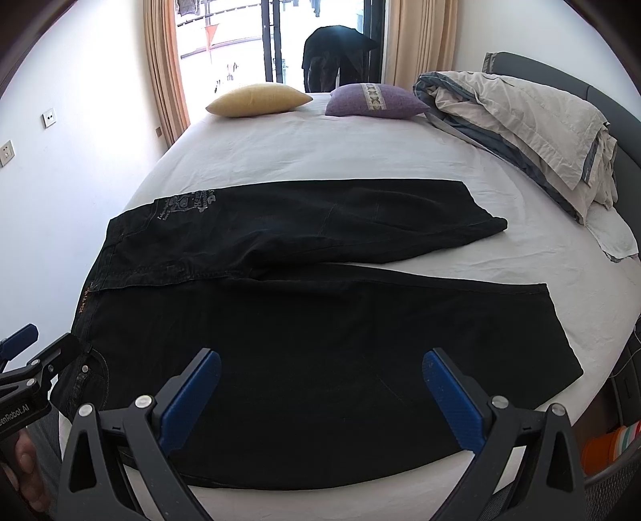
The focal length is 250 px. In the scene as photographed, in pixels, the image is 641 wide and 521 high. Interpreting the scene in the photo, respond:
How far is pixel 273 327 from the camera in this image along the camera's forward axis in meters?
0.269

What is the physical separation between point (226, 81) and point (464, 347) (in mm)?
3854

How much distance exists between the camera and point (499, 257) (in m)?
0.360

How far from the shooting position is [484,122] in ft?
2.231

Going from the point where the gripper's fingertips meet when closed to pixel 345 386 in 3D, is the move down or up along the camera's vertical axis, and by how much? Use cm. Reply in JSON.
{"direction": "down", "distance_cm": 7.5}

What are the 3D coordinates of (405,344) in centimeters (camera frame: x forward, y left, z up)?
(26.3, -9.9, -7.7)

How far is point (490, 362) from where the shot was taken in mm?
243

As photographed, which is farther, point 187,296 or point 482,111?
point 482,111

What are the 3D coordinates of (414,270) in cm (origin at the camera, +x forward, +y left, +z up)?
(33.5, -13.7, 0.9)

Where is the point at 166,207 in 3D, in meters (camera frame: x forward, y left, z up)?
(0.385, 0.282, 0.128)

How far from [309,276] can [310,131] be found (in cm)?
55.2

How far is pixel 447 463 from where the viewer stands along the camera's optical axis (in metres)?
0.177

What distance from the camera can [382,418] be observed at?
0.211 metres

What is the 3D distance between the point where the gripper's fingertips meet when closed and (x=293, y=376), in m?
0.130

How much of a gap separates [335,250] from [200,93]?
3373 millimetres

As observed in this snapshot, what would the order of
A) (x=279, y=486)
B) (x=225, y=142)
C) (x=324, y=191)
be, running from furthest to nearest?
(x=225, y=142) → (x=324, y=191) → (x=279, y=486)

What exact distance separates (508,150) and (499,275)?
0.738m

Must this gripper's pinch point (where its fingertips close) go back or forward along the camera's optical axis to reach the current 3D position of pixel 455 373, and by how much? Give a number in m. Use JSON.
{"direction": "back", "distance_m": 0.045}

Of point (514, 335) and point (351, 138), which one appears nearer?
point (514, 335)

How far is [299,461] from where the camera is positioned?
0.600 ft

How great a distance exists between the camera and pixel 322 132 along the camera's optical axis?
643 mm

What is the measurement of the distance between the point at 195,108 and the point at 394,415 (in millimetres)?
3431

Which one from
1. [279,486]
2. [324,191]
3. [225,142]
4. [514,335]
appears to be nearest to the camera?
[279,486]

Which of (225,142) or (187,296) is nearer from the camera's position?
(187,296)

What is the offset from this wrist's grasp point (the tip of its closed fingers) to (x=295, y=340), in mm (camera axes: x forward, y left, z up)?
(133, 26, -32)

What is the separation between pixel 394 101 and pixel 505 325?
936 millimetres

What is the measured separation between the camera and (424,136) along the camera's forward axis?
0.683 m
